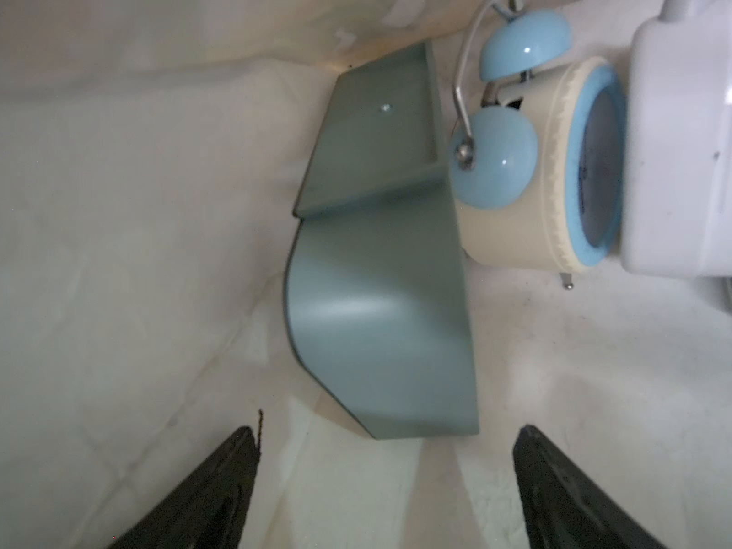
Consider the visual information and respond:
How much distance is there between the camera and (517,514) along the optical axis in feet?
0.34

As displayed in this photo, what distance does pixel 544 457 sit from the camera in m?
0.08

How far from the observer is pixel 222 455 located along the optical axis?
0.08 m

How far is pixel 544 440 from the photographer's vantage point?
0.08 m

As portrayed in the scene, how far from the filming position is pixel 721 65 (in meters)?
0.07

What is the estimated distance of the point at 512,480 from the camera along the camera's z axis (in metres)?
0.11
